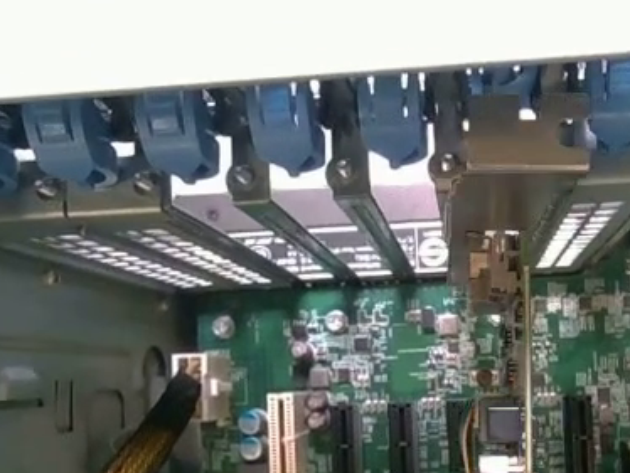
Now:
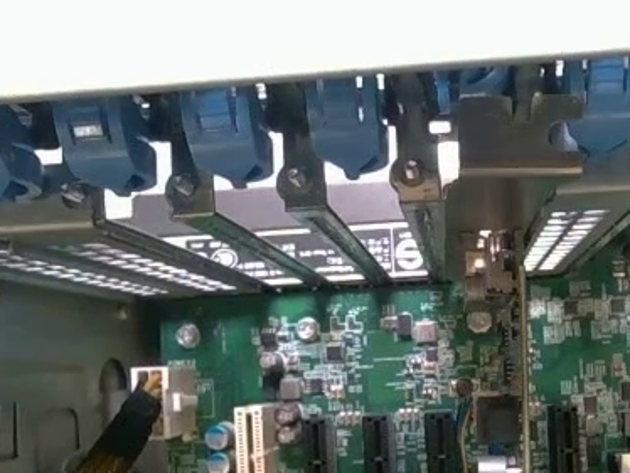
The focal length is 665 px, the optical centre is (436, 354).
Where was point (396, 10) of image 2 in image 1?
[448, 17]
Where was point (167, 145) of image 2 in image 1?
[228, 139]
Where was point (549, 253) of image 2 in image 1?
[566, 248]
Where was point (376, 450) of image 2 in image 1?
[400, 435]
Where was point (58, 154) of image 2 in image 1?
[131, 146]
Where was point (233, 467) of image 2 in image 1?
[265, 450]
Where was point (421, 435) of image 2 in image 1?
[443, 422]
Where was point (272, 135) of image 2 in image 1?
[323, 130]
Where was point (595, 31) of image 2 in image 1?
[616, 35]
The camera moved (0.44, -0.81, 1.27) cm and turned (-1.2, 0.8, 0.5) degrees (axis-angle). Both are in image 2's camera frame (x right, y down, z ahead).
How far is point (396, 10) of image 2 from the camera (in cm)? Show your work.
In image 1: (448, 17)
Lens distortion: small
With the camera's turn undone = (448, 17) rotated by (1.2, -0.8, -0.5) degrees = (436, -1)
Parallax in x = 436 - 396 = 40 px
Pixels from centre = 436 - 436 = 0 px
Depth = (focal length * move right - pixels from centre * move ahead) / parallax = (665 * 0.44 - 0 * 1.27) / 40 = (292.6 - 0) / 40 = 292.6 / 40 = 7.3 cm
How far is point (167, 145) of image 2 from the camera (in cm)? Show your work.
In image 1: (228, 139)
Lens distortion: small
With the camera's turn undone = (228, 139) rotated by (1.2, -0.8, -0.5) degrees = (214, 124)
Parallax in x = 214 - 167 = 47 px
Pixels from centre = 214 - 436 = -222 px
Depth = (focal length * move right - pixels from centre * move ahead) / parallax = (665 * 0.44 - (-222) * 1.27) / 47 = (292.6 - (-281.94)) / 47 = 574.54 / 47 = 12.2 cm
